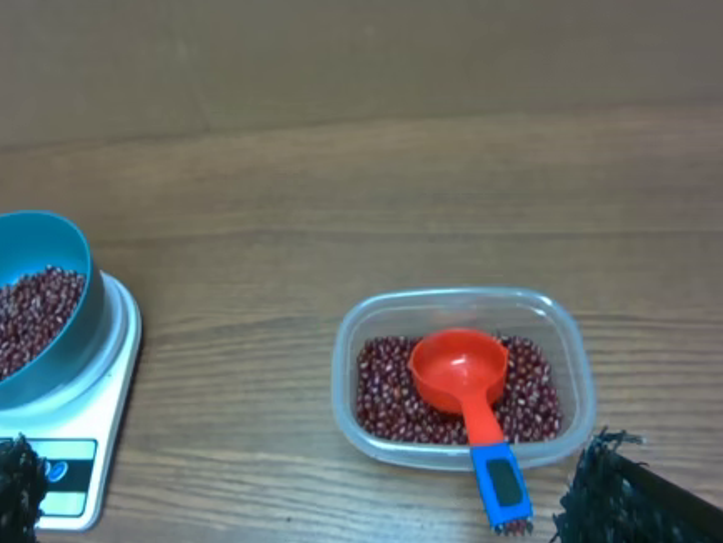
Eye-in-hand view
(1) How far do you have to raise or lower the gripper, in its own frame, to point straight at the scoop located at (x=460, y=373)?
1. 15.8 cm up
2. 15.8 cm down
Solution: 2
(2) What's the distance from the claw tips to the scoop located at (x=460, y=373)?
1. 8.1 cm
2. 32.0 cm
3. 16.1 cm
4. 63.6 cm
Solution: 2
